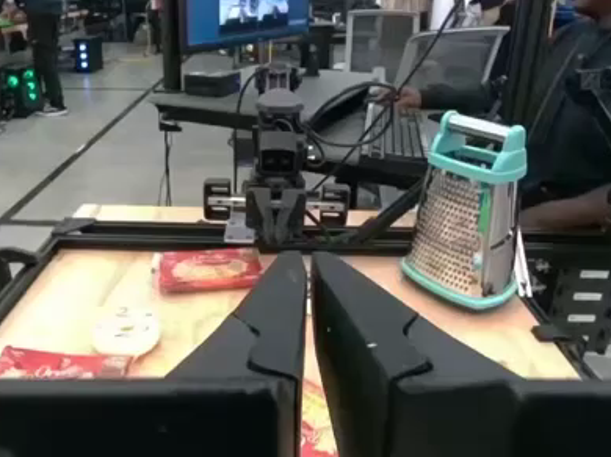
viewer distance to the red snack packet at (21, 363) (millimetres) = 575
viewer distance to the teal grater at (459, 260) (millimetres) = 693
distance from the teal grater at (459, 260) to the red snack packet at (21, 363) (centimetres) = 56.8
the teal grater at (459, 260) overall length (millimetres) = 245
